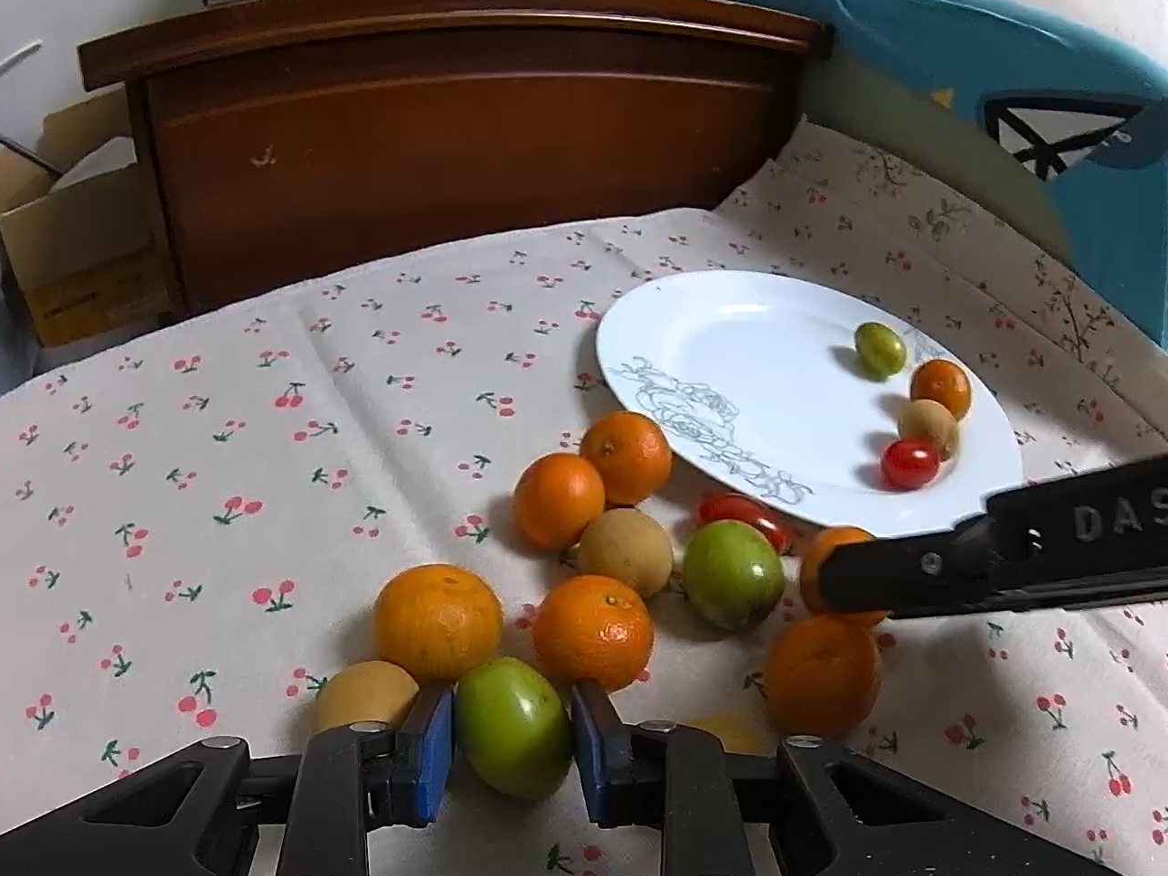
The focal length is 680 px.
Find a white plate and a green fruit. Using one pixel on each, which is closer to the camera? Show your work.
White plate: pixel (740, 362), depth ~ 29.4 cm
Green fruit: pixel (513, 724), depth ~ 13.4 cm
Depths: 13.4 < 29.4
Closer to the camera: green fruit
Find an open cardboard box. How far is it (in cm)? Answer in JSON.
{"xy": [62, 244], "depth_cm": 39.2}
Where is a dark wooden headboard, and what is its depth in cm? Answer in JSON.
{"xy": [462, 127], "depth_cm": 35.1}
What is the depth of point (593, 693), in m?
0.135
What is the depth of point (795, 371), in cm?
29.3
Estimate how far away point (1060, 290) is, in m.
0.269
